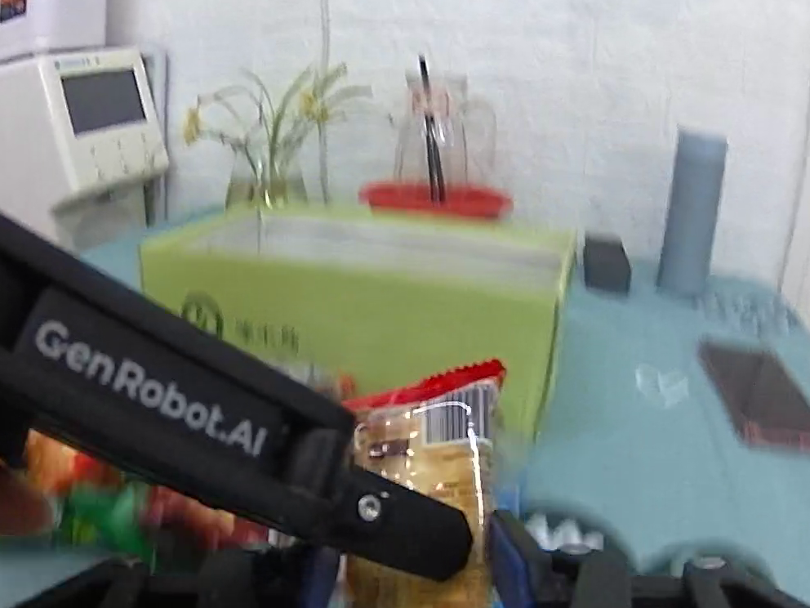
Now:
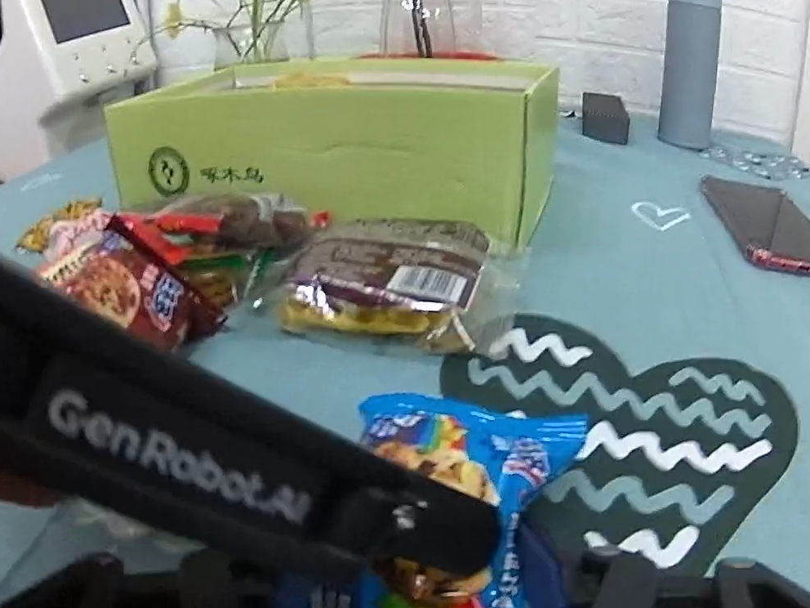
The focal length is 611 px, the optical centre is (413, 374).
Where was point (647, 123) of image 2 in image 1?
[646, 269]
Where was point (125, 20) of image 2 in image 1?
[141, 117]
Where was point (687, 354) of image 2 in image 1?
[684, 535]
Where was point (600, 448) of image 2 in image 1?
out of view
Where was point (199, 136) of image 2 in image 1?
[234, 291]
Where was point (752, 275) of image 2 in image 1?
[743, 452]
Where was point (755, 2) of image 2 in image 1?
[755, 142]
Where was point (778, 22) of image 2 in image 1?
[776, 163]
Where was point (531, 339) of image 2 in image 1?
[551, 526]
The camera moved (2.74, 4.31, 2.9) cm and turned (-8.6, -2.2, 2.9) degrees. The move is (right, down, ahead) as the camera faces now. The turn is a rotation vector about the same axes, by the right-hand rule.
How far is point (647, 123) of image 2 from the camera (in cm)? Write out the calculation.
Match in image 1: (646, 269)
Lens distortion: too large to triangulate
Depth by eye ≈ 65.3 cm
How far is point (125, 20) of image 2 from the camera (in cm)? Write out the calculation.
Match in image 1: (141, 117)
Lens distortion: too large to triangulate
Depth by eye ≈ 76.3 cm
